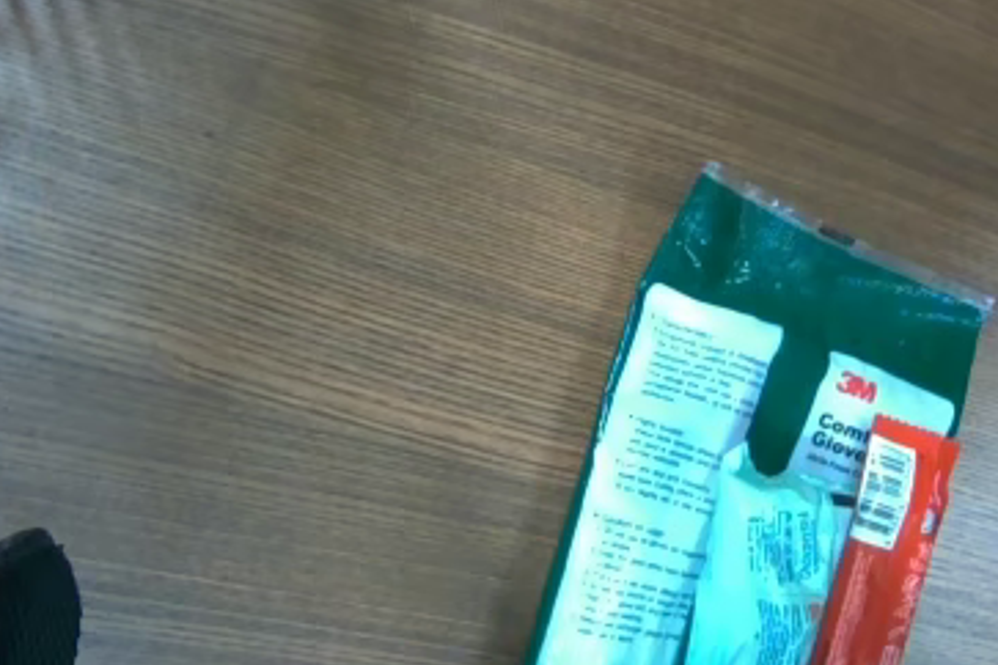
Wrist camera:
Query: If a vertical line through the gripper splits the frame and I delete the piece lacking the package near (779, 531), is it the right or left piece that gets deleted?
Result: Left.
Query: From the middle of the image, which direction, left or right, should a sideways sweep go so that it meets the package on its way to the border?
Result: Right.
